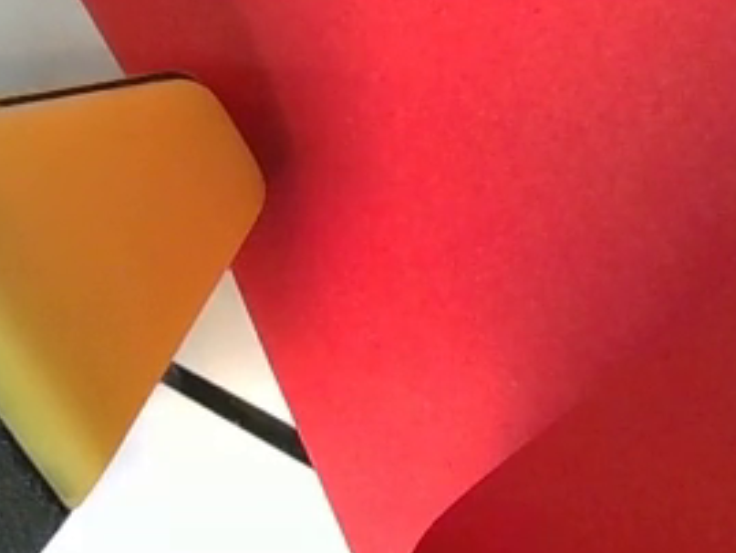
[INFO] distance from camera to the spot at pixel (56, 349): 9 cm
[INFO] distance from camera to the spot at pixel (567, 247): 9 cm
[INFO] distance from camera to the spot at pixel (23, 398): 9 cm
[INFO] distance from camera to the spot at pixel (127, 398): 9 cm
